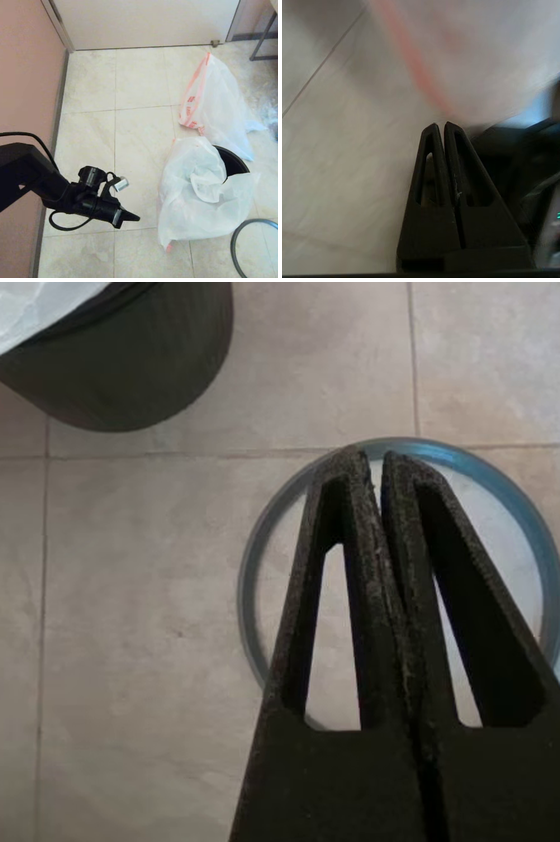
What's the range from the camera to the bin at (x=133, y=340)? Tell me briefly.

The depth at the bin at (x=133, y=340) is 0.46 m.

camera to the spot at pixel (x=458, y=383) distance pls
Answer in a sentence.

Measured from the camera, the spot at pixel (x=458, y=383) is 0.65 m away.

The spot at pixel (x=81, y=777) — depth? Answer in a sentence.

As far as I can tell, the spot at pixel (x=81, y=777) is 0.63 m from the camera.

